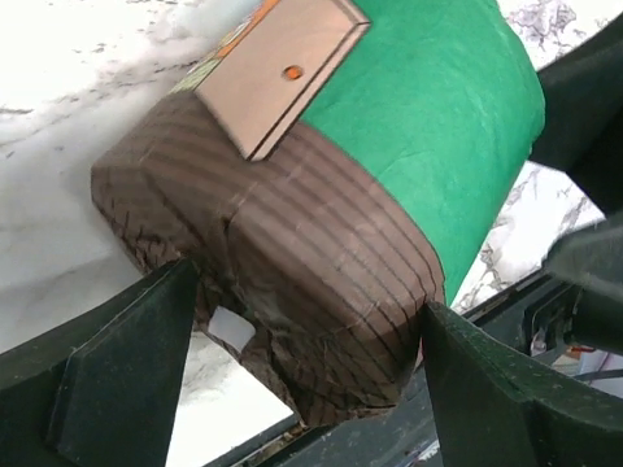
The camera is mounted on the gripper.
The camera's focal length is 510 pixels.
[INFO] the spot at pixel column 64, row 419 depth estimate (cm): 7
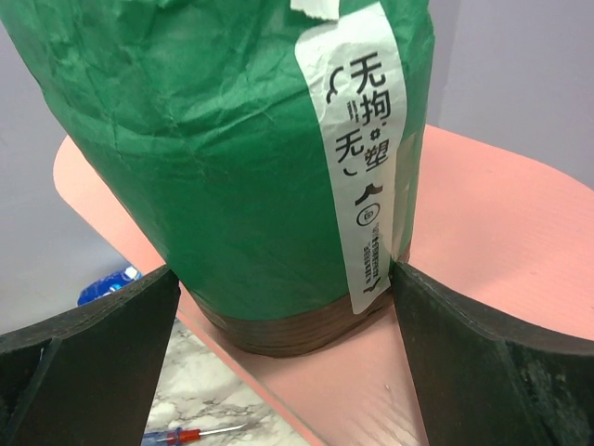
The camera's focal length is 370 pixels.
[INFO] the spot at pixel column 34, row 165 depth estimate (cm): 41
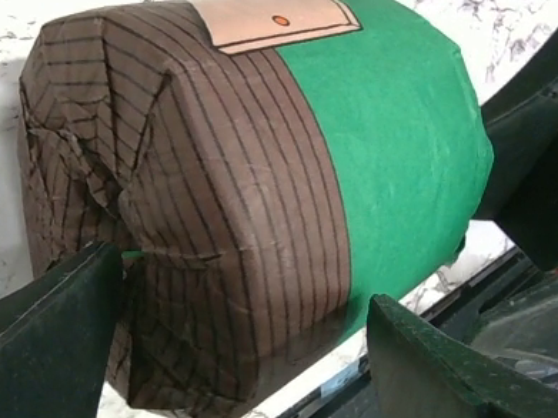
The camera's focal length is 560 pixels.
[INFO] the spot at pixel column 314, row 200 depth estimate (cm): 12
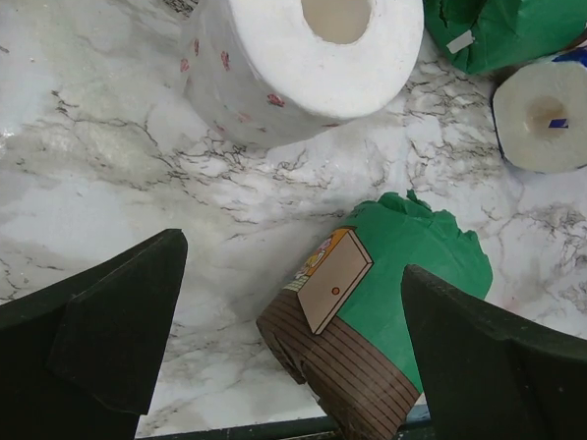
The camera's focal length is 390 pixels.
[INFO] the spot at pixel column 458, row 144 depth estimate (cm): 37
